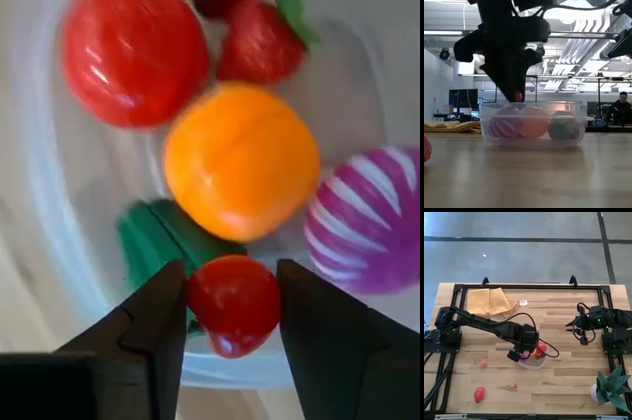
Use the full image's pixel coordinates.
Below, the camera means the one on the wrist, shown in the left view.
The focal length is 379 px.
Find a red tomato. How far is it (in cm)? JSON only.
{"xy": [133, 59], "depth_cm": 12.8}
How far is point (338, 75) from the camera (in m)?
0.157
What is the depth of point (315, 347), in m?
0.078
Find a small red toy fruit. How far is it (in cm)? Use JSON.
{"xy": [233, 306], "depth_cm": 9.0}
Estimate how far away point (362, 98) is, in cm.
15.7
